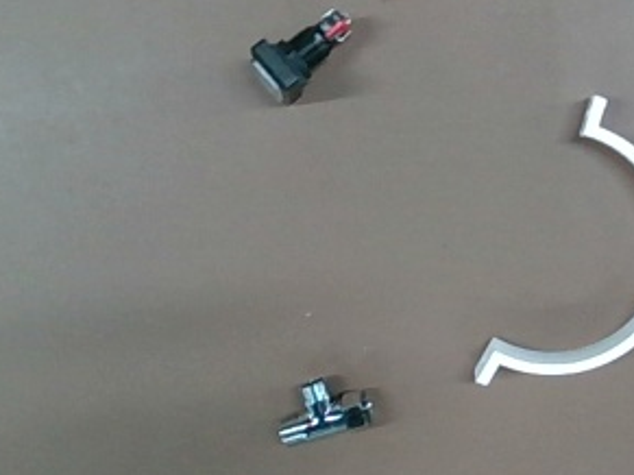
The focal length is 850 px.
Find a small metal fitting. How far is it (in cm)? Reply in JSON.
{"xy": [330, 412], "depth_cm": 53.4}
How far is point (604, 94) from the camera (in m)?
0.529
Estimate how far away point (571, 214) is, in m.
0.535
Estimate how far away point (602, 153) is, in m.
0.531
